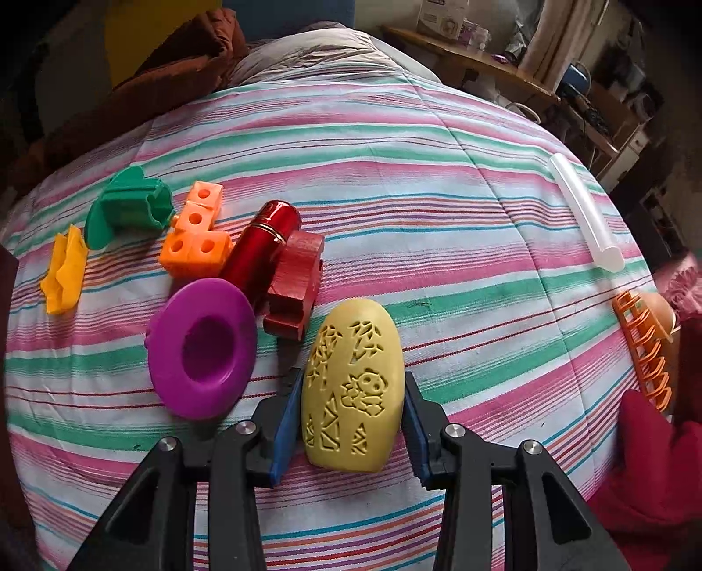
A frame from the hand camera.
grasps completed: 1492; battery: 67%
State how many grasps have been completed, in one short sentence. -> 1492 grasps have been completed.
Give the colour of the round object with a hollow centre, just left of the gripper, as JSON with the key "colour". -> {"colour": "purple"}
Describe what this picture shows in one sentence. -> A black gripper holds a pale yellow oval object with carved patterns above a striped cloth, where several colourful plastic items and other small objects are scattered.
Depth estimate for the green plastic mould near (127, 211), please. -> 12.3 cm or so.
